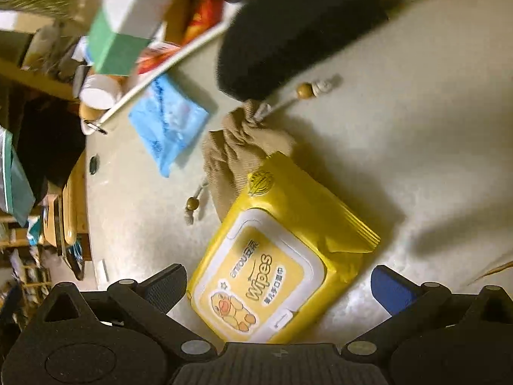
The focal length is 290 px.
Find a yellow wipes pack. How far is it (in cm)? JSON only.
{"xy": [289, 247], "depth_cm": 15.7}
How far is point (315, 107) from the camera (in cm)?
19.5
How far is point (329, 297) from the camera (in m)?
0.162
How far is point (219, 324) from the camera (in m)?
0.186
